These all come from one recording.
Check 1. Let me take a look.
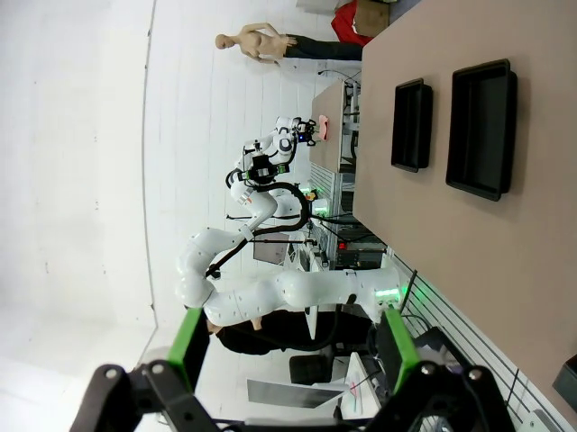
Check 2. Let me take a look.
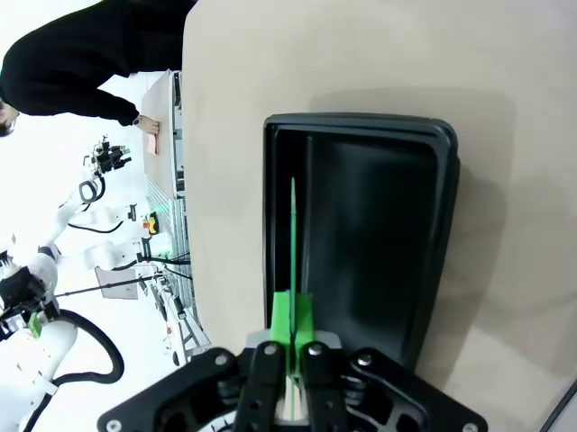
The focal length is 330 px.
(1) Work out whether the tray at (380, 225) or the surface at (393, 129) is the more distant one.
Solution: tray at (380, 225)
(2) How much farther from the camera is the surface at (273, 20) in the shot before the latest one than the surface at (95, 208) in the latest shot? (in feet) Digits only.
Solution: 3.8
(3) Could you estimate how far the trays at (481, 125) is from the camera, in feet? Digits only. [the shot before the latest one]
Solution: 1.4
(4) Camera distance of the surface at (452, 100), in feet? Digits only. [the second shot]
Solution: 0.4
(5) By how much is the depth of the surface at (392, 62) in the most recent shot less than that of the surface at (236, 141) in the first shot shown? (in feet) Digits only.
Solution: 10.9
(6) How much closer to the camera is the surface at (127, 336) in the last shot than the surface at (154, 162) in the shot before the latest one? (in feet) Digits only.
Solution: 3.0
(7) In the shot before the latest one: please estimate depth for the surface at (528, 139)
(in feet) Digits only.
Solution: 1.0
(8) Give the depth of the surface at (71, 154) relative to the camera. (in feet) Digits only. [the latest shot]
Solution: 7.8
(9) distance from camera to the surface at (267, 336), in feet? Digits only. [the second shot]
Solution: 0.4
